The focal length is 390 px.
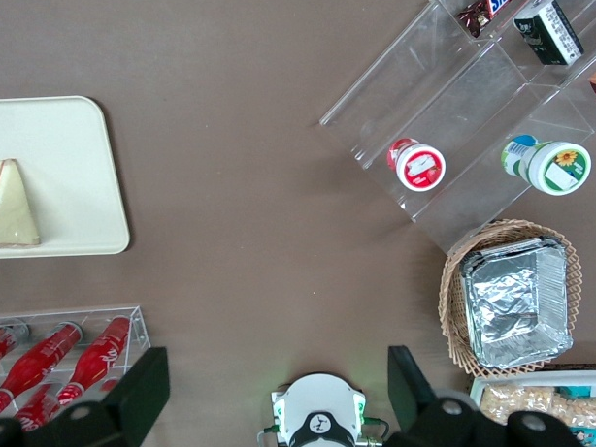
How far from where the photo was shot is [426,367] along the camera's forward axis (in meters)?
0.768

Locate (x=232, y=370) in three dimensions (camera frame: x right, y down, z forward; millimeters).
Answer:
(-126, 284, 751)

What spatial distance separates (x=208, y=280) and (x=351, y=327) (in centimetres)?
27.6

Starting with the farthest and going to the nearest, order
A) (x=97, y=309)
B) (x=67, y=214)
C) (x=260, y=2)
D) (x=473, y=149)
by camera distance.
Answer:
(x=97, y=309) → (x=67, y=214) → (x=473, y=149) → (x=260, y=2)

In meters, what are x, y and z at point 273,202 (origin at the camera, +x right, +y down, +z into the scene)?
(-0.040, -0.035, 0.628)

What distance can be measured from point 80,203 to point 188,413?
1.533 ft

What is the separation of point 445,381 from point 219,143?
63.5cm

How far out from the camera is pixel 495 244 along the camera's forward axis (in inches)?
23.78

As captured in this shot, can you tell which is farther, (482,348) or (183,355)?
(183,355)

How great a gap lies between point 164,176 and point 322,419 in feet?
1.669

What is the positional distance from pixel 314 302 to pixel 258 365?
0.573 ft

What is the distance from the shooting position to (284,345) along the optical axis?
2.393ft

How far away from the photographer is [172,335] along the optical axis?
727mm

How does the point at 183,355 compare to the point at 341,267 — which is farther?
the point at 183,355

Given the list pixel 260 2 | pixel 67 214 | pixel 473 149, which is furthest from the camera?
pixel 67 214

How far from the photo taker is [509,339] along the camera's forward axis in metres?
0.618

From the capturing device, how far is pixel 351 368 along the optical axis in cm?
74.9

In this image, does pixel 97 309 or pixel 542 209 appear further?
pixel 97 309

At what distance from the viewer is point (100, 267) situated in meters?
0.676

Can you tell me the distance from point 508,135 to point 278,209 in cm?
37.1

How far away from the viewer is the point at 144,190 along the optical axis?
62.4 centimetres

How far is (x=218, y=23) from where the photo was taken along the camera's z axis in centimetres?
53.9

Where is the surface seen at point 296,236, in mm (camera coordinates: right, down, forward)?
(-2, 21, 649)
